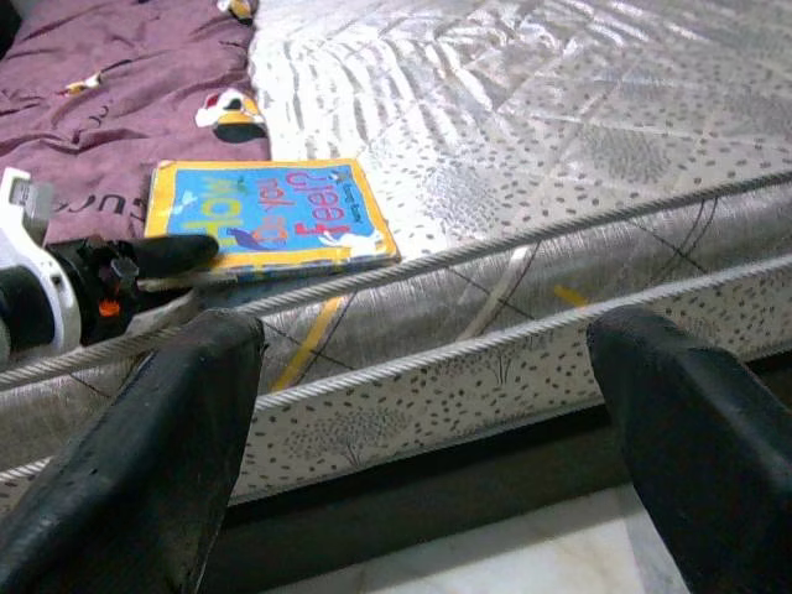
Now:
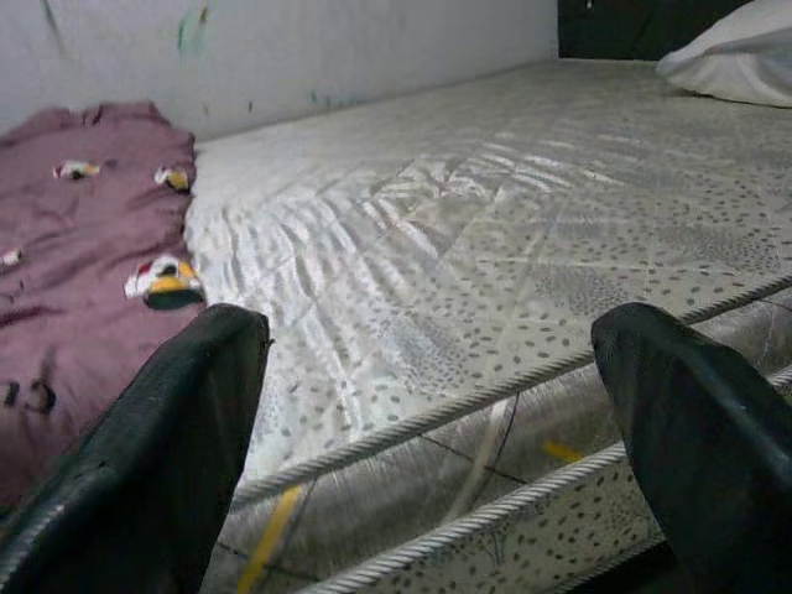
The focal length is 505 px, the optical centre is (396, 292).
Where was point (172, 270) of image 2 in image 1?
[238, 104]
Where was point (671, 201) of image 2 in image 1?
[754, 65]
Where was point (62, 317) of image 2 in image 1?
[144, 141]
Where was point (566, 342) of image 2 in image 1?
[595, 201]
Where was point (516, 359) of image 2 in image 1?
[545, 212]
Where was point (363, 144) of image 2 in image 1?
out of view
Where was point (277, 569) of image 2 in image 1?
[322, 356]
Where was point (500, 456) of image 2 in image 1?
[514, 292]
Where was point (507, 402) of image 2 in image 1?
[528, 248]
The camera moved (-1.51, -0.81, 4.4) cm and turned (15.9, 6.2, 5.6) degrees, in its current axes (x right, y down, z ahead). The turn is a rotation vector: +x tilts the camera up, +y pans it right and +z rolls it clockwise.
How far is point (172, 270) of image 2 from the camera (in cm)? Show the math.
Match in image 1: (238, 104)
Lens distortion: small
Corrected for the turn = (238, 104) rotated by (-15.9, -6.2, -5.6) degrees = (176, 266)
Parallax in x = 176 - 172 = 4 px, too small to triangulate
Estimated depth ≈ 57.1 cm
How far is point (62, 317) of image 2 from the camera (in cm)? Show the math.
Match in image 1: (144, 141)
Lens distortion: small
Corrected for the turn = (144, 141) rotated by (-15.9, -6.2, -5.6) degrees = (75, 309)
Parallax in x = 75 - 62 = 13 px
Pixels from centre = 75 - 396 = -321 px
Depth = (focal length × move right - pixels from centre × move ahead) / parallax = (505 × (-1.51) - (-321) × 4.4) / 13 = (-762.55 - (-1412.4)) / 13 = 649.85 / 13 = 50.0 cm
